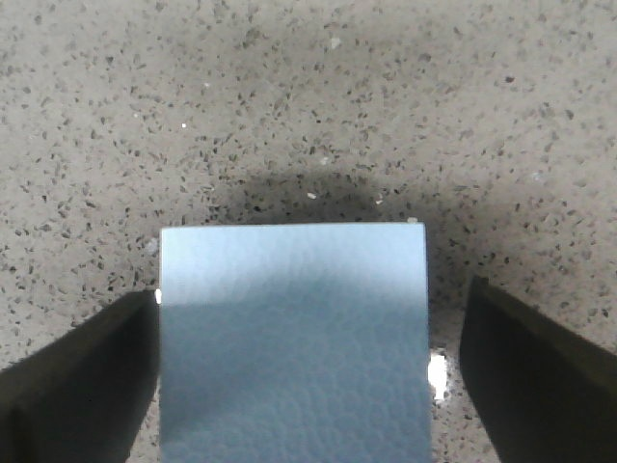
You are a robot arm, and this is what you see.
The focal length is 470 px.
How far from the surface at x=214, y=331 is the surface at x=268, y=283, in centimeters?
1.6 centimeters

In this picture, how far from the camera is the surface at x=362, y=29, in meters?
0.173 meters

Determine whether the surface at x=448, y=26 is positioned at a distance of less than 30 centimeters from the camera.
Yes

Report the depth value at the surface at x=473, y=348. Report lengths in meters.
0.101 meters

